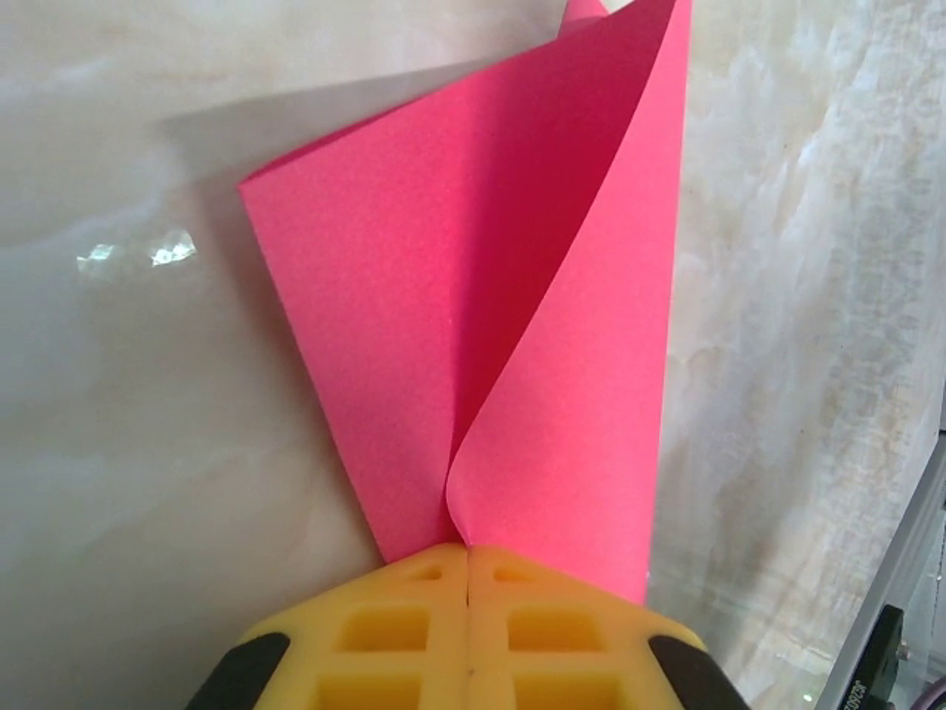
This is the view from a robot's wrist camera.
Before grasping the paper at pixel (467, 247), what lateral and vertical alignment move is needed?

0.0 cm to the left; 5.1 cm up

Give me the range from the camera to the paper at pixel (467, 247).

7.7 cm

